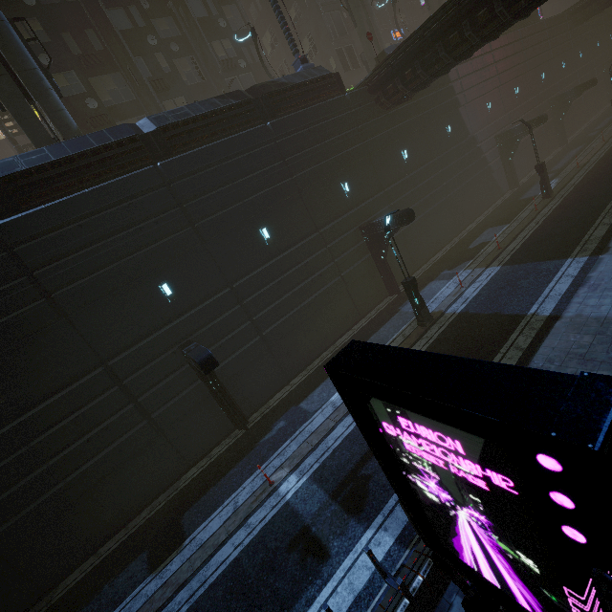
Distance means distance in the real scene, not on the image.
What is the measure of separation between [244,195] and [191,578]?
573 inches

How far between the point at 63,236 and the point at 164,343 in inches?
212

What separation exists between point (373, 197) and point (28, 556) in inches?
897

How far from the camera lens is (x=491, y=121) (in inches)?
1052

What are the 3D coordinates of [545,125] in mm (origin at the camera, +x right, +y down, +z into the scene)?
(24390, -18353, 31156)

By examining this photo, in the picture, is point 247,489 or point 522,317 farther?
point 522,317

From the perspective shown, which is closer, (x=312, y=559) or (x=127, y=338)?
(x=312, y=559)

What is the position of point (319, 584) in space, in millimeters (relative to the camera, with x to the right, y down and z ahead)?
(324, 6522, 7160)

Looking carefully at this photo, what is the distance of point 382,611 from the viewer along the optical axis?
582 cm

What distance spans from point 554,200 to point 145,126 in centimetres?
2489

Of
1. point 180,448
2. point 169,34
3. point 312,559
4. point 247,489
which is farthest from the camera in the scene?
point 169,34

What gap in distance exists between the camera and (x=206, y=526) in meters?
10.4

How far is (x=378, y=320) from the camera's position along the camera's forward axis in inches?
693

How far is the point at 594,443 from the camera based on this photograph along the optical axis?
56.8 inches

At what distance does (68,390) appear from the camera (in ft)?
37.3

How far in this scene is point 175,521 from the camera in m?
11.3

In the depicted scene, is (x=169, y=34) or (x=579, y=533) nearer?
(x=579, y=533)

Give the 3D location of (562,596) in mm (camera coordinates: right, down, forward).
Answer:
(2137, 2416, 2547)

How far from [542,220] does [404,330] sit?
12.1 m

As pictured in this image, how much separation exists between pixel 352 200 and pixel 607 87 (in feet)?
156

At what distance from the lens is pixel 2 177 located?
10.8m

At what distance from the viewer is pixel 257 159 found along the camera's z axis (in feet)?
49.7

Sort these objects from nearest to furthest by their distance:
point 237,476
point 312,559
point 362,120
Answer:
1. point 312,559
2. point 237,476
3. point 362,120
